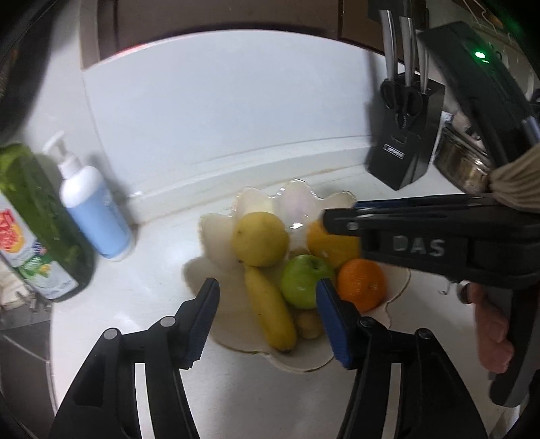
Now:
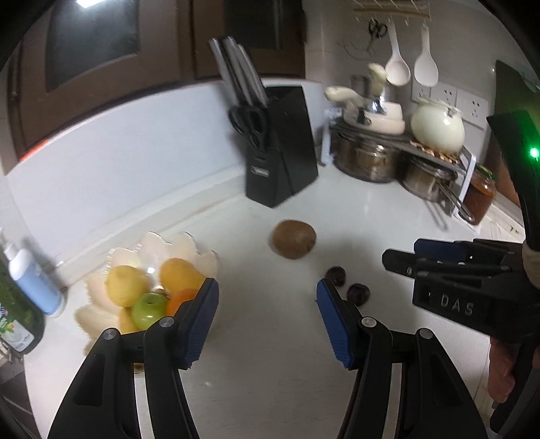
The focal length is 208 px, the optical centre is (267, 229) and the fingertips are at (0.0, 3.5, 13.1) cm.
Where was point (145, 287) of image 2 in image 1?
[286, 245]
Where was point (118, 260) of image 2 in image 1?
[249, 205]
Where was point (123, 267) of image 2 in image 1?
[267, 214]
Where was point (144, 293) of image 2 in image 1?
[287, 253]
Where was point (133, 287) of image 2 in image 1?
[275, 242]
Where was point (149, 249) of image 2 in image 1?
[292, 199]
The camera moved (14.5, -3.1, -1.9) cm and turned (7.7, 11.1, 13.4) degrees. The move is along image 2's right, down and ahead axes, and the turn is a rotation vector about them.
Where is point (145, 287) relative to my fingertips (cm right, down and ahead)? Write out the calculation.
In image 1: (286, 245)
Lens distortion: too large to triangulate
Estimated depth: about 22.9 cm
Right of the camera: about -15.8 cm
Down from the camera: about 7.5 cm
Offset = (right, down, depth) - fingertips = (-15.8, 7.5, 22.9) - (0.0, 3.5, 13.1) = (-15.8, 4.0, 9.8) cm
Would closing now pinch that exact spot? no
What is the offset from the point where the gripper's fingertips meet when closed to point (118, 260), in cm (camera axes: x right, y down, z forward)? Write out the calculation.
In image 1: (249, 205)
Lens distortion: too large to triangulate
Estimated depth: about 23.8 cm
Right of the camera: about -21.1 cm
Down from the camera: about 4.5 cm
Offset = (right, down, depth) - fingertips = (-21.1, 4.5, 23.8) - (0.0, 3.5, 13.1) = (-21.1, 1.0, 10.7) cm
Would closing now pinch that exact spot? no
